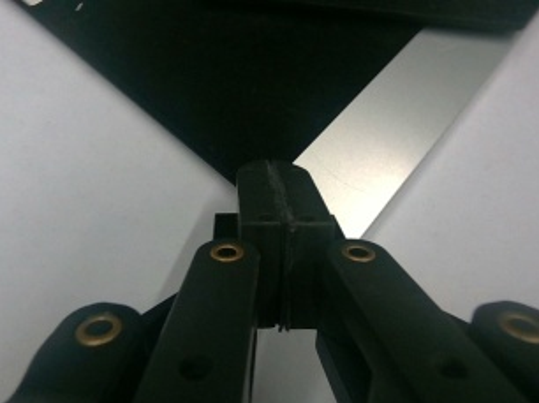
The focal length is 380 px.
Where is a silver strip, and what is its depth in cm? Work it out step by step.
Pixel: (391, 113)
Opposite edges: (368, 86), (435, 144)
Size in the image = √((435 − 368)² + (144 − 86)²) = 89 px
True size ≈ 3.0 cm
Depth = focal length × true size / size in the image = 380 × 3.0 / 89 = 12.8 cm
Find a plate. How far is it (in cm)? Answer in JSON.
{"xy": [243, 80], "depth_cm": 12.4}
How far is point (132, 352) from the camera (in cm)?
5.7
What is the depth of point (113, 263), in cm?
10.3
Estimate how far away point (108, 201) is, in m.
0.110
